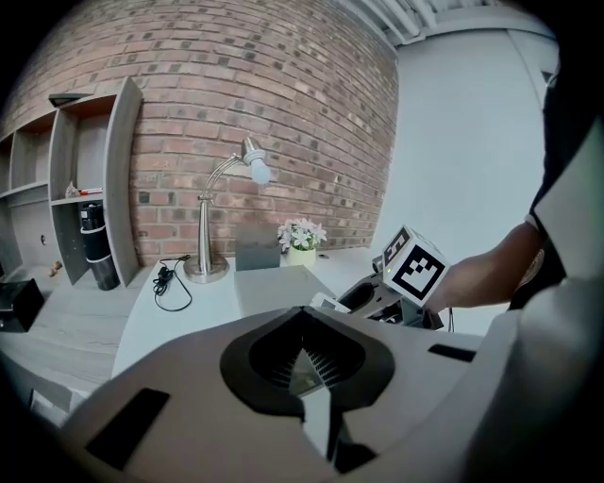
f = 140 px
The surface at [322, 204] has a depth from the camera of 28 in.
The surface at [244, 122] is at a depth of 16 in.
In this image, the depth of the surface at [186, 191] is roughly 16 in.
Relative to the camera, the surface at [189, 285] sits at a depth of 14 in.
